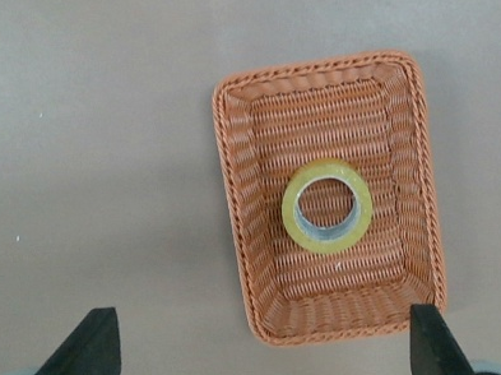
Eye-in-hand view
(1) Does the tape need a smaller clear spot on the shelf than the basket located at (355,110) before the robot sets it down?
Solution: yes
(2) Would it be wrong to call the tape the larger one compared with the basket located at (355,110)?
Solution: yes
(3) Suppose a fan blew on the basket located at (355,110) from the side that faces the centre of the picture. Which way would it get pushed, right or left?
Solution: right
